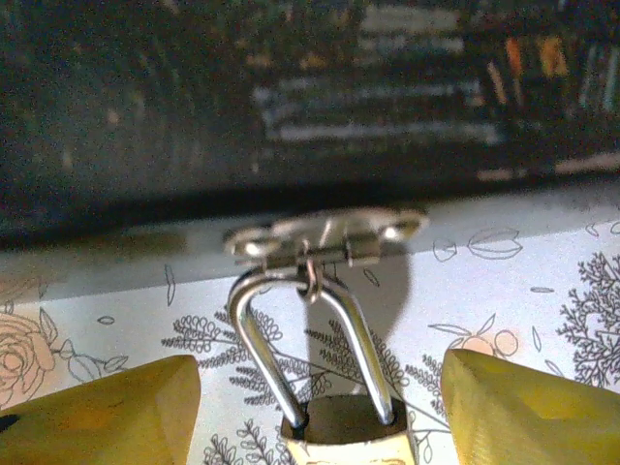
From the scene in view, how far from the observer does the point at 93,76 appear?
3.6cm

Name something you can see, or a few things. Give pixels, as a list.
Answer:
- padlock (347, 444)

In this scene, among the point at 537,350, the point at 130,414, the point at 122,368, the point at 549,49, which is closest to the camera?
the point at 549,49

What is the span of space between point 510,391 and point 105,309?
0.104m

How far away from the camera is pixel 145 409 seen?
0.221 feet

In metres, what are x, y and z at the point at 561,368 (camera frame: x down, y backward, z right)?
(0.046, -0.126, 0.084)

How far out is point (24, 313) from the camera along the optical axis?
0.342 feet

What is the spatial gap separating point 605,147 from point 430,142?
1.9 centimetres

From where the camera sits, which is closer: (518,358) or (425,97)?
(425,97)

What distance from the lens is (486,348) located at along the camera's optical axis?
123 millimetres

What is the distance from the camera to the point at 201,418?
0.348 feet

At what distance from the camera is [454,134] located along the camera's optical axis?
4.1cm

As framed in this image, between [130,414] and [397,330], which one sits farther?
[397,330]

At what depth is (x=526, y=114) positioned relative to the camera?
4.0 centimetres

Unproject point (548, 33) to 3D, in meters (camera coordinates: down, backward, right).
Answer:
(-0.022, -0.041, 0.026)

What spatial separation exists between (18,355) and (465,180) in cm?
12.1

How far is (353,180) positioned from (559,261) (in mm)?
127

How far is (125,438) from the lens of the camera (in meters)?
0.060
